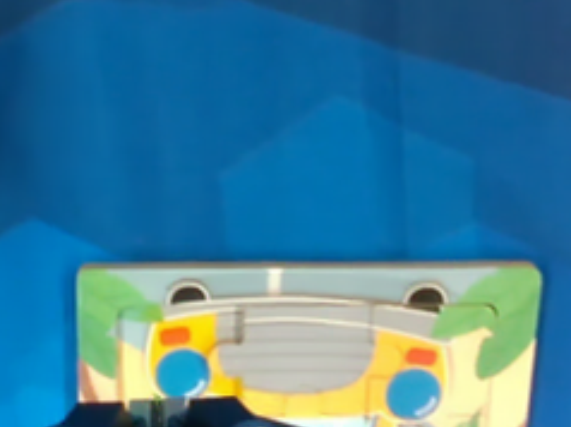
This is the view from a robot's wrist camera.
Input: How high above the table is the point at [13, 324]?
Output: 0.0 centimetres.
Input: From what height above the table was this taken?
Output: 31.5 centimetres.
